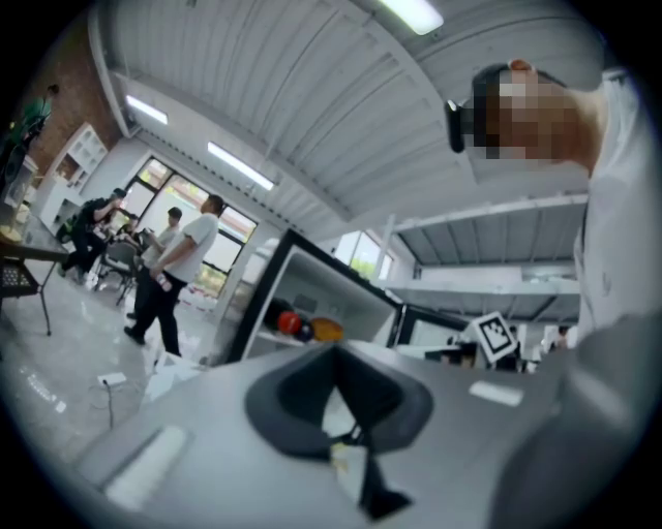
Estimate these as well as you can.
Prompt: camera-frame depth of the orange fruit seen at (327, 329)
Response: approximately 36.9 centimetres

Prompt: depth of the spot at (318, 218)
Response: approximately 329.2 centimetres

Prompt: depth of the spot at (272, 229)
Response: approximately 377.4 centimetres

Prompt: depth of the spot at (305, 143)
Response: approximately 168.6 centimetres

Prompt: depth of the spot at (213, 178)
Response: approximately 285.5 centimetres

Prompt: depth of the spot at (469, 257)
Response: approximately 99.4 centimetres

